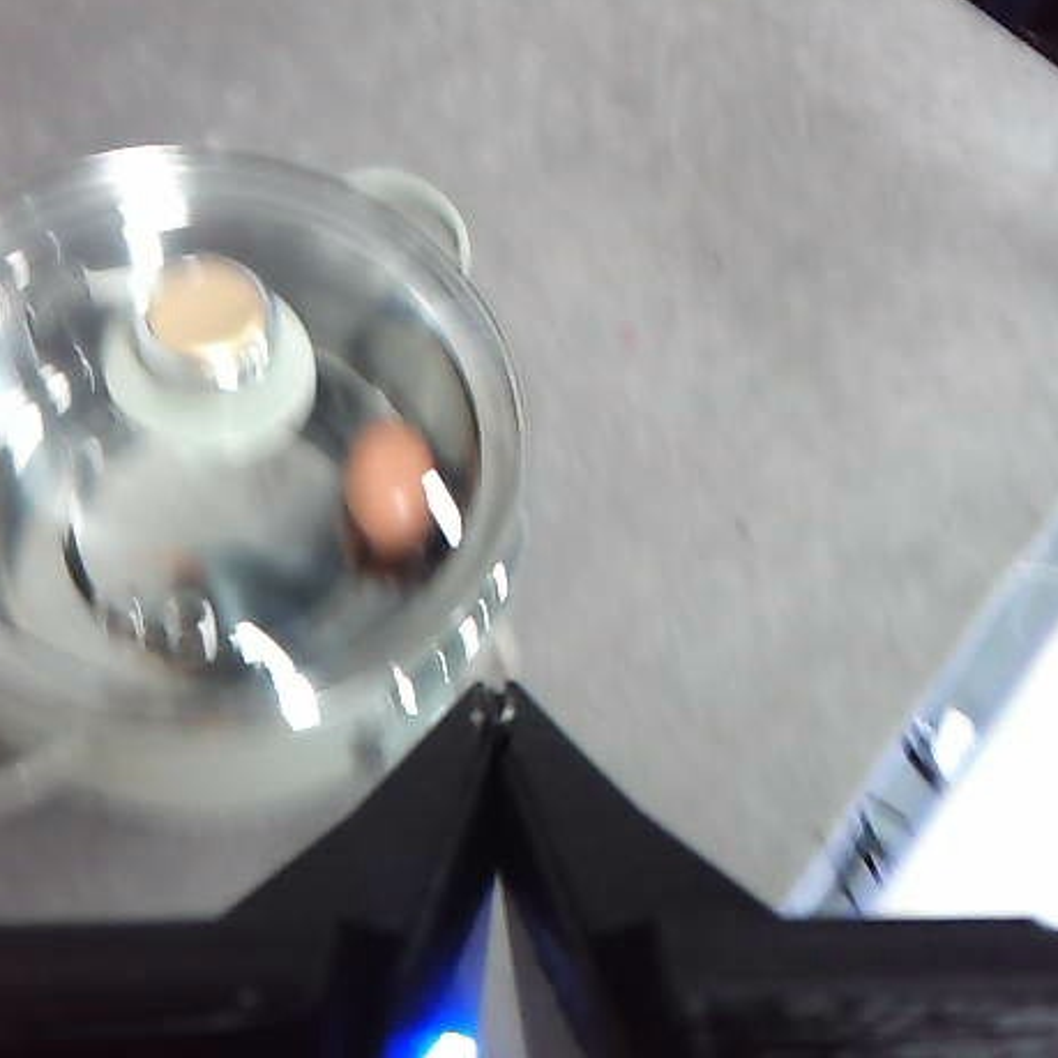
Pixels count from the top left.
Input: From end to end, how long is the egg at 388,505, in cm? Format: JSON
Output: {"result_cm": 6.7}
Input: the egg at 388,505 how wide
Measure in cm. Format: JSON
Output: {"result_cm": 3.6}
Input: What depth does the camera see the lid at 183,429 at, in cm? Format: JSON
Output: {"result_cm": 35.1}
